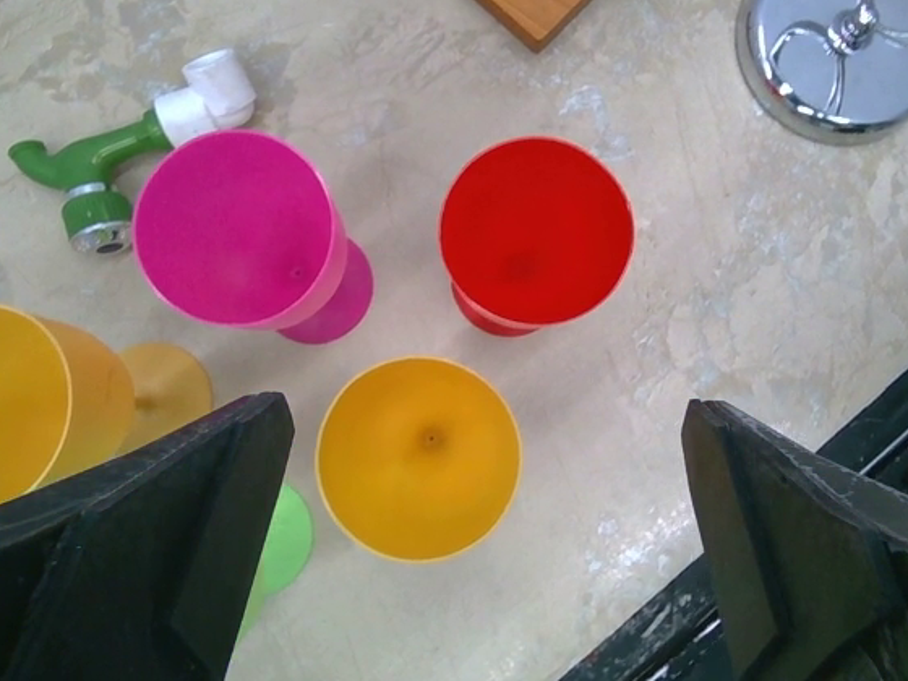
Suppose the camera were aimed squarely at the pink cup at (250, 258). Which way, right or left, should it pan to center the yellow cup at (417, 453)?
right

A point one quarter of the way from the pink cup at (250, 258) toward the yellow cup at (417, 453) lies on which side of the pink cup at (250, 258), right or left?
right

